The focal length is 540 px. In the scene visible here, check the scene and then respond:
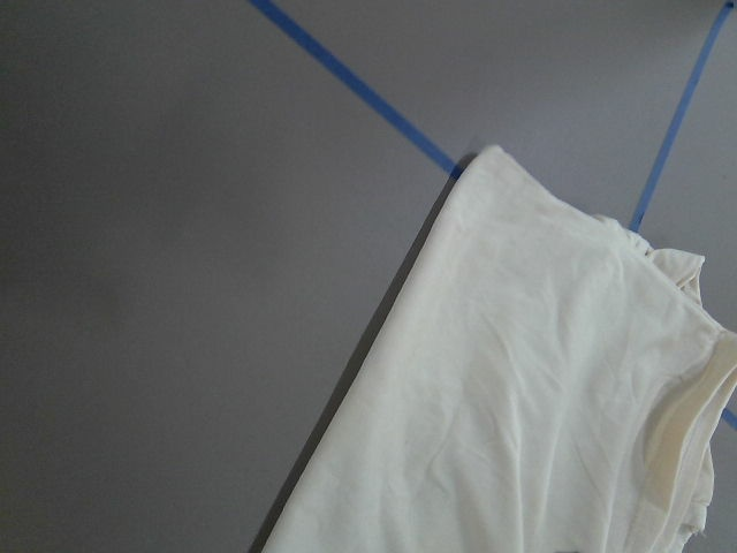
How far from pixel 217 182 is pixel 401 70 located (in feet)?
0.457

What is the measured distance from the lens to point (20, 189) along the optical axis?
0.240 m

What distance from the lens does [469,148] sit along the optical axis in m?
0.351

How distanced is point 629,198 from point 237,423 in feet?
1.089

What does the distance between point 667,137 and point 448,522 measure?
0.351 meters

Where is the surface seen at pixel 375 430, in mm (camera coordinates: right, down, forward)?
(4, 85, 302)

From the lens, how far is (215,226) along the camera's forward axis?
0.277m

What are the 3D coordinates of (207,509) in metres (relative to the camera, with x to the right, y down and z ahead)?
(-0.079, 0.112, 0.261)

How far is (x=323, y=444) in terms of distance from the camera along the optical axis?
0.289m

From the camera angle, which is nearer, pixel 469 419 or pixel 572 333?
pixel 469 419

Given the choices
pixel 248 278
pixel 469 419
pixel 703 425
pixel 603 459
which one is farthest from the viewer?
pixel 703 425

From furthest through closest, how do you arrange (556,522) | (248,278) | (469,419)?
(556,522)
(469,419)
(248,278)

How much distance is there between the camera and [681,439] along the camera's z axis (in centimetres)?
40.1

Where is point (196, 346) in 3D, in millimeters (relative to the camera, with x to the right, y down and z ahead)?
(-86, 33, 267)

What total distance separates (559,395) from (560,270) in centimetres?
8.5

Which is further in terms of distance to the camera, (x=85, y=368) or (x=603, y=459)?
(x=603, y=459)

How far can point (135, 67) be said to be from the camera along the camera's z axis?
267mm

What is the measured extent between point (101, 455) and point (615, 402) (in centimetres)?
33.0

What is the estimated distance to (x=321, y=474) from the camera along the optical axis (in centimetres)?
28.6

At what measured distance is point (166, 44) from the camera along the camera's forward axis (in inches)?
10.82

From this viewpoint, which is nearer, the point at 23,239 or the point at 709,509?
the point at 23,239

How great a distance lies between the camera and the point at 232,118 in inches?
11.25

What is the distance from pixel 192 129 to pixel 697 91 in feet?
1.417
